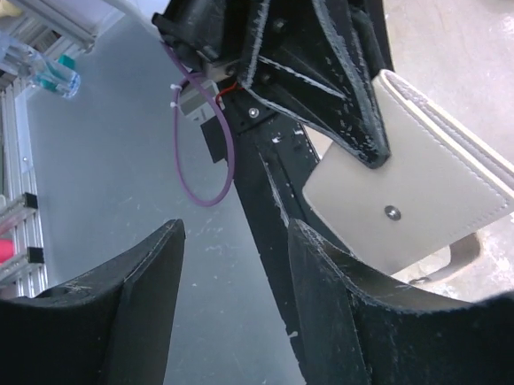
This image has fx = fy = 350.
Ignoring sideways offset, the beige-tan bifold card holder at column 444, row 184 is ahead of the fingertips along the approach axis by 1.1 centimeters.
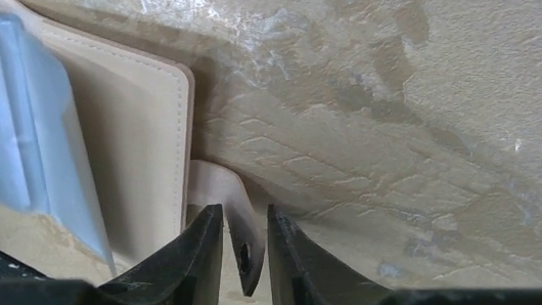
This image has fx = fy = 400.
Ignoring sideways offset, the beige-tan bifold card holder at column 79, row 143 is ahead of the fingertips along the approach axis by 1.5 centimeters.
